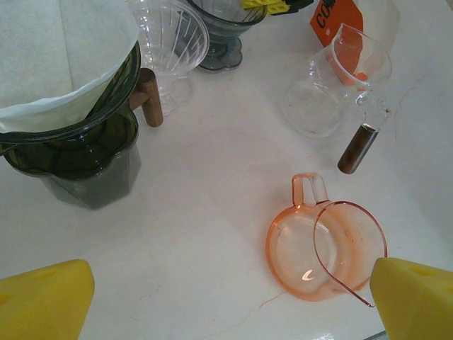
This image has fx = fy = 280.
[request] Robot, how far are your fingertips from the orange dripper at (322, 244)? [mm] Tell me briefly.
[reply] 267 mm from the fingertips.
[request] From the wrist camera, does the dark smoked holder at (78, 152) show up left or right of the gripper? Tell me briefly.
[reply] left
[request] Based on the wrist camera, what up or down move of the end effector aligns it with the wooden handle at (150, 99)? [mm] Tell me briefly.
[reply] That's 17 mm up, gripper frame.
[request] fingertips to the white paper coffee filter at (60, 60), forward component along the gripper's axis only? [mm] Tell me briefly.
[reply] That'd be 116 mm.
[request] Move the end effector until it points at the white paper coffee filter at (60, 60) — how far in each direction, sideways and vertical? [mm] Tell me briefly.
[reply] About 107 mm left and 59 mm up.
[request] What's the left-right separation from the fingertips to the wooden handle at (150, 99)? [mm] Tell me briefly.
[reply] My estimate is 76 mm left.
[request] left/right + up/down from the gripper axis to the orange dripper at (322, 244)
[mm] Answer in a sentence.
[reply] It's 111 mm right and 151 mm down in the gripper's frame.
